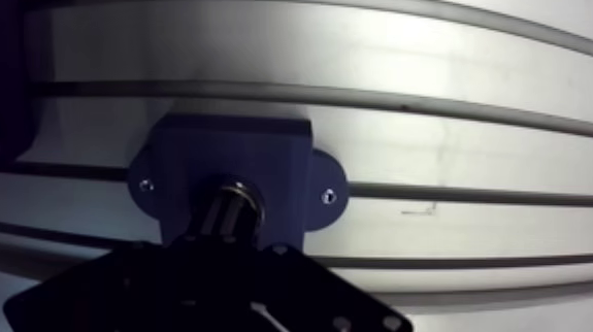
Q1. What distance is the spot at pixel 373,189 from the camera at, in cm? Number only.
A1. 21.8

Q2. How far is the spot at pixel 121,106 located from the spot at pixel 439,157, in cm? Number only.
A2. 17.3

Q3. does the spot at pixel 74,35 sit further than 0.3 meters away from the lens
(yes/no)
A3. No.

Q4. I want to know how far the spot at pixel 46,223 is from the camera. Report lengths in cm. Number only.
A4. 22.3

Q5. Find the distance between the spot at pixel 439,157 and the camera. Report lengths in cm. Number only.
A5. 20.5

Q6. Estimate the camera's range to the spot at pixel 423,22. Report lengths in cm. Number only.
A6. 17.6

